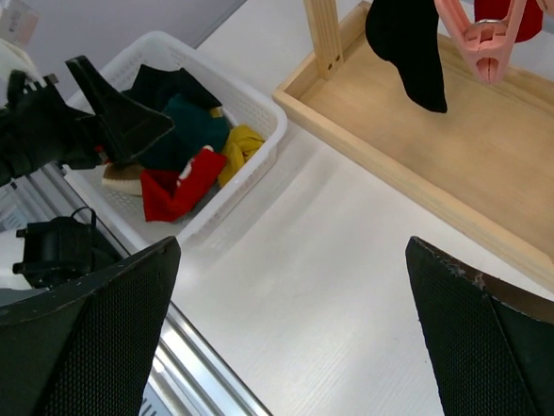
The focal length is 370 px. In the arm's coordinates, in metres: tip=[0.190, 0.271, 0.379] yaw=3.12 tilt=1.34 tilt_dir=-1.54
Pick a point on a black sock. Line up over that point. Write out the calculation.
Black sock: at (401, 22)
Where the gripper would land: (351, 334)
Offset right in the picture ≈ 0.087 m
Offset up in the picture ≈ 0.299 m
Picture right, in the arm's axes = (cos(yaw), sin(yaw)) = (cos(3.12), sin(3.12)) = (-1.000, 0.022)
Picture up, in the arm's axes = (-sin(yaw), cos(yaw)) = (-0.022, -1.000)
Move = offset right × picture right + offset up × picture up = 0.087 × (-1.000, 0.022) + 0.299 × (-0.022, -1.000) = (-0.094, -0.297) m
New position = tip + move = (0.190, 0.271) + (-0.094, -0.297) = (0.096, -0.026) m
Distance to move = √((-0.094)² + (-0.297)²) = 0.312 m
Lined up before moving (within 0.02 m)? 0.312 ≥ 0.02, so no
